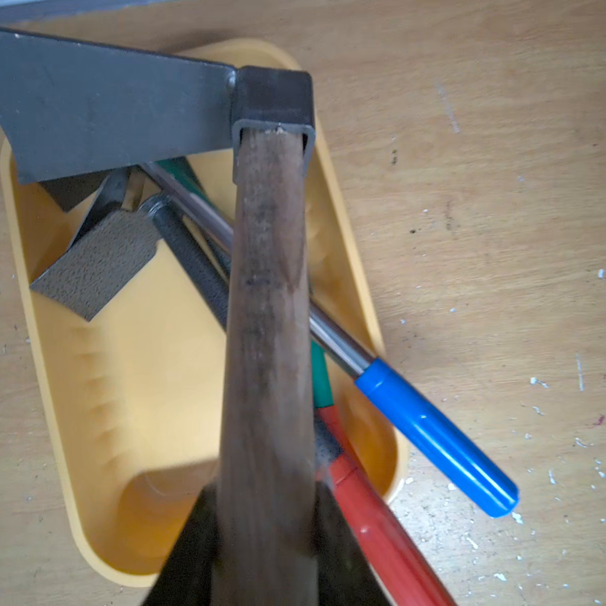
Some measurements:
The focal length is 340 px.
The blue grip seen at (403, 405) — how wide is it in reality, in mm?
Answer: 25
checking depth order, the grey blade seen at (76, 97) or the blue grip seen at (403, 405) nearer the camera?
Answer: grey blade
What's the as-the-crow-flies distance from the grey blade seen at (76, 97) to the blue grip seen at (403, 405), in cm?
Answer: 22.3
